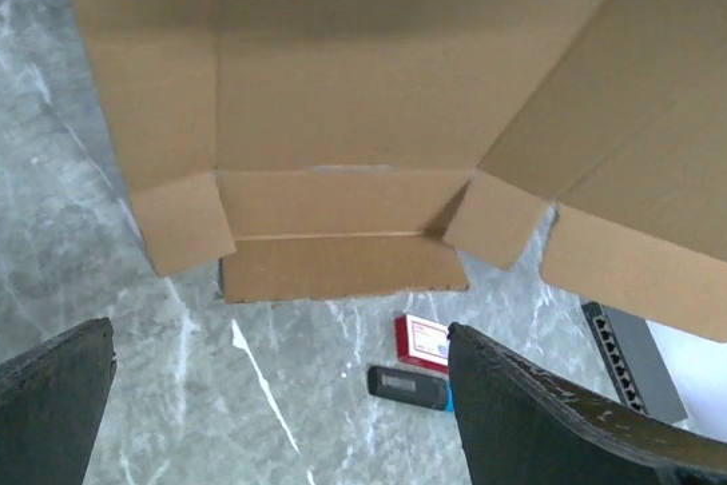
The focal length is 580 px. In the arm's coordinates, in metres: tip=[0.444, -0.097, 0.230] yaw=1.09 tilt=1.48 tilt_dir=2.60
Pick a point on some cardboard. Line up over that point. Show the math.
Cardboard: at (372, 94)
Where the gripper would land: (65, 481)
Error right in the picture ≈ 0.077 m
Error up in the picture ≈ 0.182 m
Picture right, in the arm's axes = (cos(yaw), sin(yaw)) = (cos(1.09), sin(1.09)) = (0.462, 0.887)
Picture up, in the arm's axes = (-sin(yaw), cos(yaw)) = (-0.887, 0.462)
Move = error right × picture right + error up × picture up = 0.077 × (0.462, 0.887) + 0.182 × (-0.887, 0.462) = (-0.126, 0.152) m
New position = tip + move = (0.444, -0.097) + (-0.126, 0.152) = (0.318, 0.055) m
Length of the move = √((-0.126)² + 0.152²) = 0.197 m
Already lined up (within 0.02 m)? 0.197 ≥ 0.02, so no
